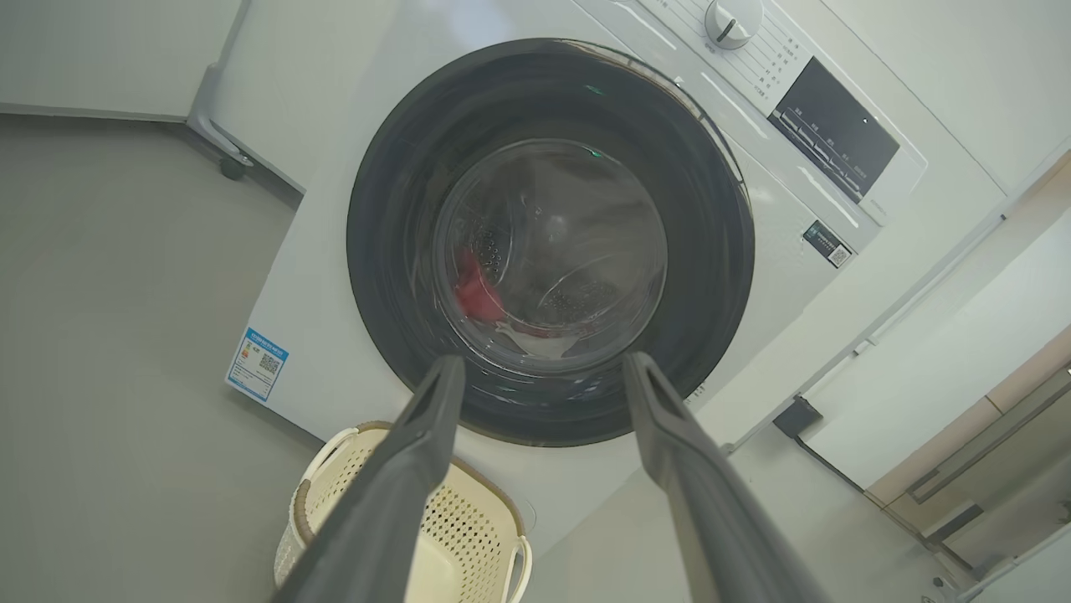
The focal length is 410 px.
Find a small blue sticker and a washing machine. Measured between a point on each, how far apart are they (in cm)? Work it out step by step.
Small blue sticker: at (262, 357), depth ≈ 56.1 cm
Washing machine: at (615, 168), depth ≈ 45.7 cm
Offset across the image ≈ 51.7 cm
Depth offset = 56.1 - 45.7 = 10.4 cm
Straight-line distance = √(offset across the image² + depth offset²) = √(51.7² + 10.4²) = 52.7 cm
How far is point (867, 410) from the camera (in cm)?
276.4
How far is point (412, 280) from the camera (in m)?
0.495
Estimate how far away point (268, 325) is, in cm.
54.3
